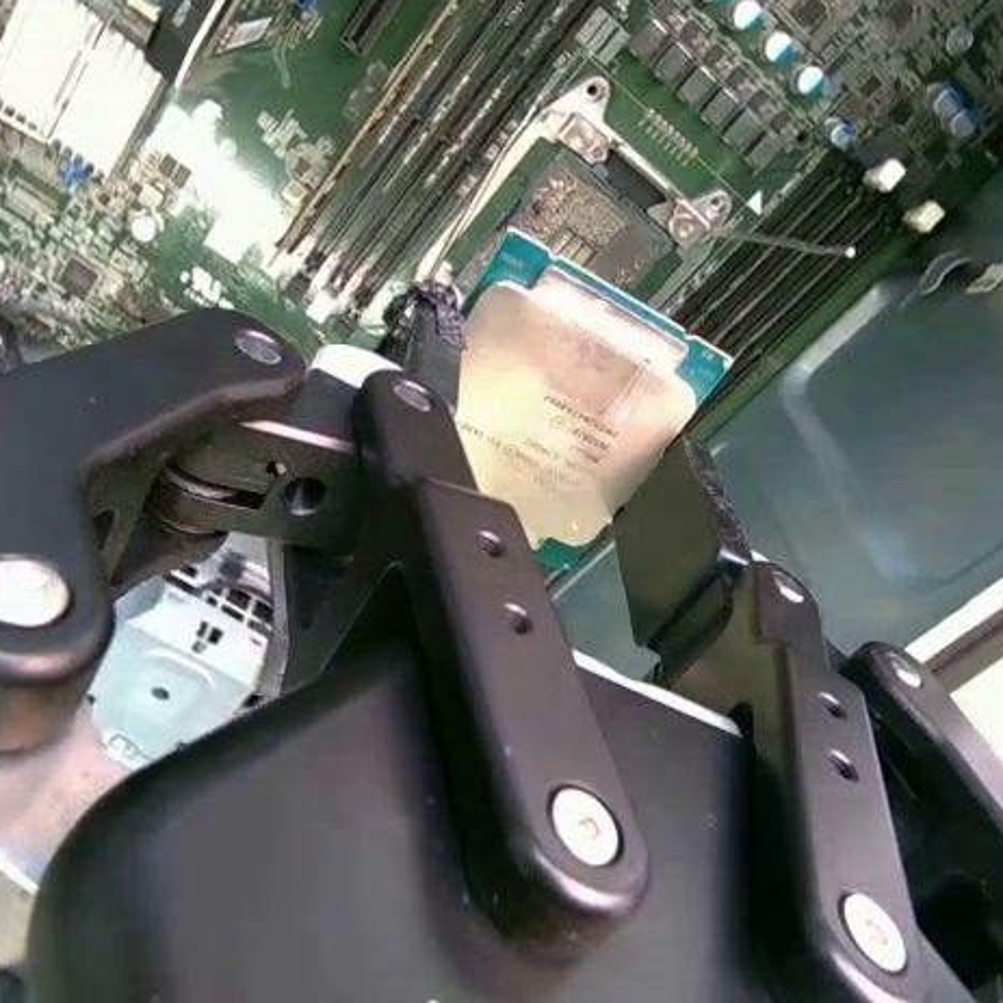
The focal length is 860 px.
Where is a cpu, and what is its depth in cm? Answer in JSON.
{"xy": [590, 397], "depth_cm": 14.9}
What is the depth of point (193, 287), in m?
0.307
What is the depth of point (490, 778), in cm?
6.5
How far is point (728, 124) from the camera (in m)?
0.275
